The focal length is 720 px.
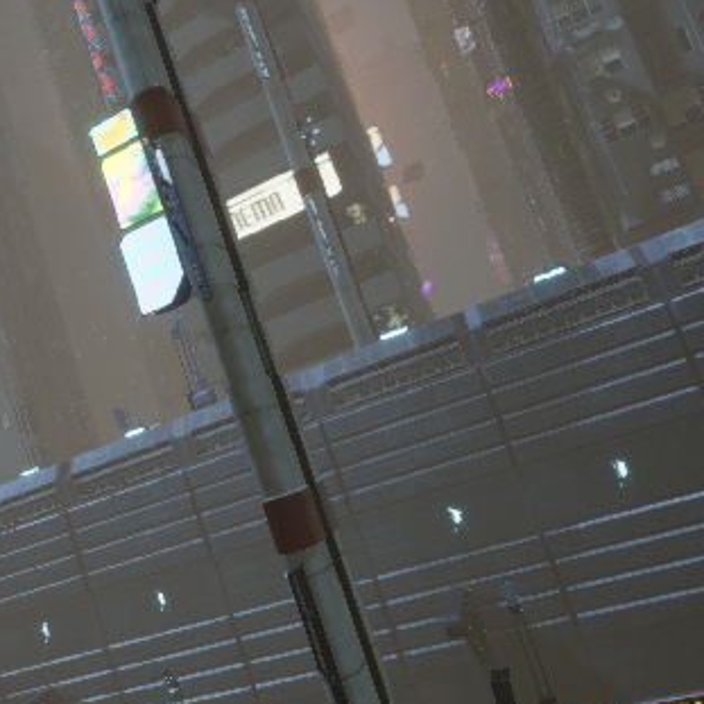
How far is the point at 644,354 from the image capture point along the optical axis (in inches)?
990

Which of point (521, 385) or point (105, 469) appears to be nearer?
point (521, 385)

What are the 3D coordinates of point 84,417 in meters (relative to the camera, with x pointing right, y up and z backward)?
(-21.42, -5.29, -54.87)

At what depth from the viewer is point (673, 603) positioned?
24.5 metres

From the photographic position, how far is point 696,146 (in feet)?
122

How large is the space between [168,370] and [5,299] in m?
22.7

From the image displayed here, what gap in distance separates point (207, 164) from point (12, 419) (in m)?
37.3

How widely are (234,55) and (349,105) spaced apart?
1144 cm

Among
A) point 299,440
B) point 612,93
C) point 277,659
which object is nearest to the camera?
point 299,440

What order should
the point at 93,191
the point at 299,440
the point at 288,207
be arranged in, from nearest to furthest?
1. the point at 299,440
2. the point at 288,207
3. the point at 93,191

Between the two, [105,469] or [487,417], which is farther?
[105,469]

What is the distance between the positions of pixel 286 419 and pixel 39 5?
80.1 metres

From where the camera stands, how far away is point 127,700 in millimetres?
28233

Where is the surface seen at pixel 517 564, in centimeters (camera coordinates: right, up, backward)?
(541, -732, -2554)

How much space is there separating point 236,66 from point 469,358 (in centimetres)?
2429

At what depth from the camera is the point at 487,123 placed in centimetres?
8103

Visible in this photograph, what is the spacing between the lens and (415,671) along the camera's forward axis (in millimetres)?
25996

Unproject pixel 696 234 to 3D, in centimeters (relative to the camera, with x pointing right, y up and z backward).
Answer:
(1074, 367, -2577)

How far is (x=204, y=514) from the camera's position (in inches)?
1100

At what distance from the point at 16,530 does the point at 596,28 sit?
115 ft

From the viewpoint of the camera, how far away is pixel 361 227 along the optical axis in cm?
3923

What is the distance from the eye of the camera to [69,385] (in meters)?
54.1

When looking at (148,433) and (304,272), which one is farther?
(304,272)
